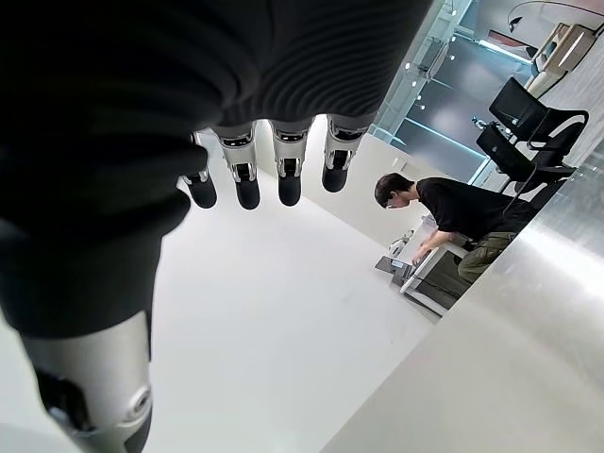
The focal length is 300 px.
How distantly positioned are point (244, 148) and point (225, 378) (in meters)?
0.75

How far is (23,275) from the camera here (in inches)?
1.96

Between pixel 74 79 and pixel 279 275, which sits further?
pixel 279 275

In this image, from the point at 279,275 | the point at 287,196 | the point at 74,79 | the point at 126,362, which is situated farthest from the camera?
the point at 279,275

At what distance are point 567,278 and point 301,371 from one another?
73.5 cm

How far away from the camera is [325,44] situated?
6.1 centimetres

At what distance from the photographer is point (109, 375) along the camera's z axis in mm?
61

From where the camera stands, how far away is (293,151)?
0.15 meters

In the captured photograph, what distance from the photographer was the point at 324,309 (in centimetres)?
114.1

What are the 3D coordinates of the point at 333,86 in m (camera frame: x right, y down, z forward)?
(0.011, -0.038, 0.074)

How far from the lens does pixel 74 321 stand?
5.4 cm

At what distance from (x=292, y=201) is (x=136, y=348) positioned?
145 millimetres

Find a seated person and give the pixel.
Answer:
(444,212)

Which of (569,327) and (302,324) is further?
(302,324)

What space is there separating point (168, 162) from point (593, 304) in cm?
32.9

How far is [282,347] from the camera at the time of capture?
916mm

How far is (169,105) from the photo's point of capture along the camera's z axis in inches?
1.95

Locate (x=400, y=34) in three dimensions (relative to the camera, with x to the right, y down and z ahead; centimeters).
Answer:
(2.3, -4.2, 6.1)
